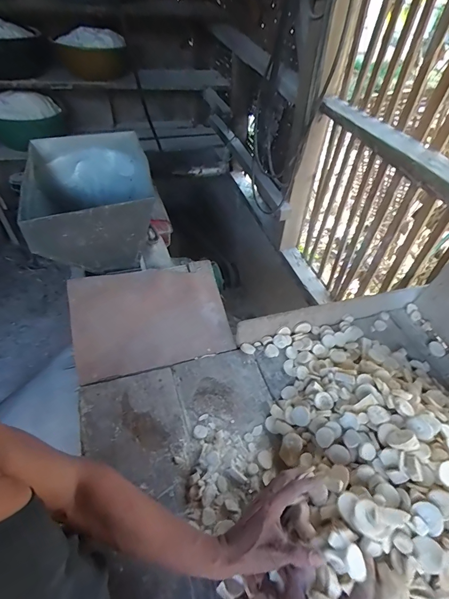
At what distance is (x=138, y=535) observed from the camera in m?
0.385

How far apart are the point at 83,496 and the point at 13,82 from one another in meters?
1.984

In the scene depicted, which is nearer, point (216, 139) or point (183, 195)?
point (183, 195)

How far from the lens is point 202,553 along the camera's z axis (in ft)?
1.294

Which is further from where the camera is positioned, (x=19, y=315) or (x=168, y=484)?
(x=19, y=315)

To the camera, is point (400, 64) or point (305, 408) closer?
point (305, 408)

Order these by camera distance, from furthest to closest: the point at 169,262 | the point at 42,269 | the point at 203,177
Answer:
the point at 42,269, the point at 203,177, the point at 169,262

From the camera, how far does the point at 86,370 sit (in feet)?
2.005

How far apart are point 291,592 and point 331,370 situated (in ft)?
1.145

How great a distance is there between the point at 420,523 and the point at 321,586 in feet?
0.492

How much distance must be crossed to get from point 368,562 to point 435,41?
1.014 metres

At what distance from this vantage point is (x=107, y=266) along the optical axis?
710 millimetres

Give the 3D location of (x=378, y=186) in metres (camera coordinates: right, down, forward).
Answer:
(0.466, -0.343, 0.984)

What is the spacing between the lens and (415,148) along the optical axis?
2.610 feet

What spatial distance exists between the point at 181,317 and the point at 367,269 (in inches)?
28.40

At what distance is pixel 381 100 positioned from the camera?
890 mm

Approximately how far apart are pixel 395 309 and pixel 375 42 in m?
0.714

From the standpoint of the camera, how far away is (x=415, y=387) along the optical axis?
57.7 cm

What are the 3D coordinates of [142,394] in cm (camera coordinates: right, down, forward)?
(-15.0, 17.4, 59.6)

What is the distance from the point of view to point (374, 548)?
1.285 feet

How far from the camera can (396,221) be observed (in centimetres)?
94.4

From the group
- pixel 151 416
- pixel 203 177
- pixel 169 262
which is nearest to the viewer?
pixel 151 416

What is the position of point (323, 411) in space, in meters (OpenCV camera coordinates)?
(0.169, 0.192, 0.556)
